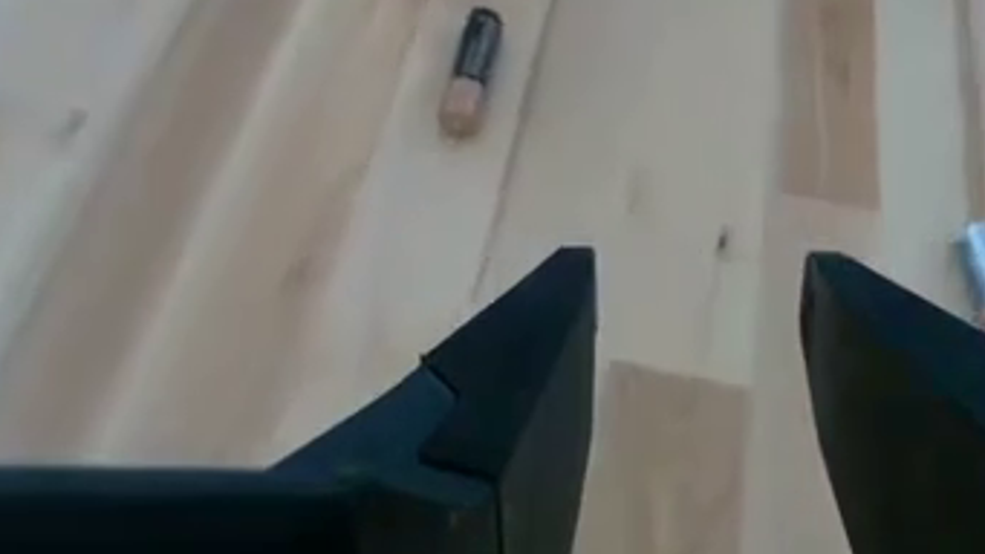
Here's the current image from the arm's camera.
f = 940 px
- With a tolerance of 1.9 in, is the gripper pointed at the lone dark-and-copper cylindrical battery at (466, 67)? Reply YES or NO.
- NO
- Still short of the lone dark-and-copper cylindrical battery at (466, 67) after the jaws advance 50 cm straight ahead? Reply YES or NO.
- NO
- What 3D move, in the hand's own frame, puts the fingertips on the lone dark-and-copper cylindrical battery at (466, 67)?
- left 2.5 in, down 1.3 in, forward 8.7 in
